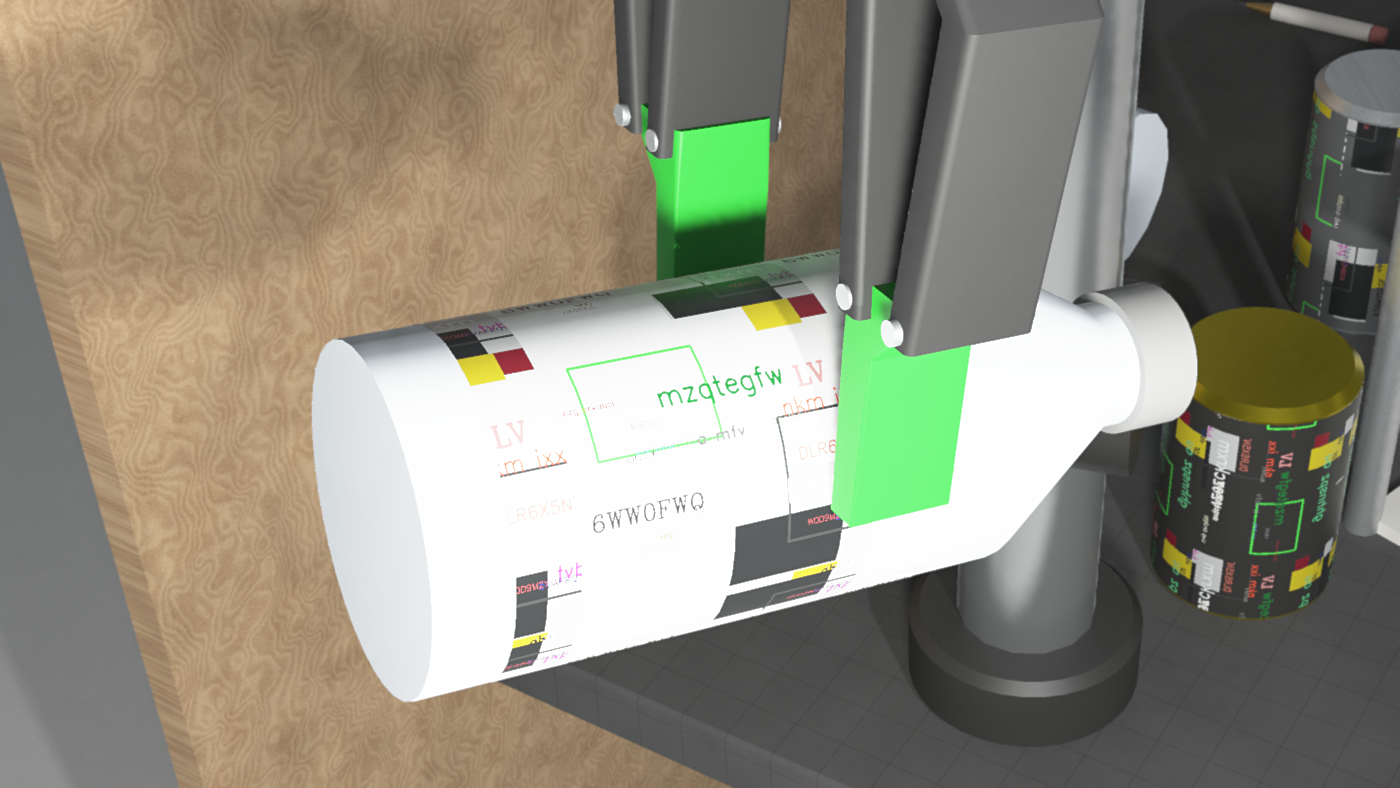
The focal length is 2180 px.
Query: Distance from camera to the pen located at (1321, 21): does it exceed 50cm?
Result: Yes.
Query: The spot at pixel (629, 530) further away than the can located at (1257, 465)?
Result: No.
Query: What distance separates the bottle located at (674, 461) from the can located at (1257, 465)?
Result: Roughly 50.6cm.
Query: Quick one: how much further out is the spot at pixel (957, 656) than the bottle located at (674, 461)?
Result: Roughly 45.3cm.
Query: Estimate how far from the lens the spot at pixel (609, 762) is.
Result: Roughly 149.9cm.
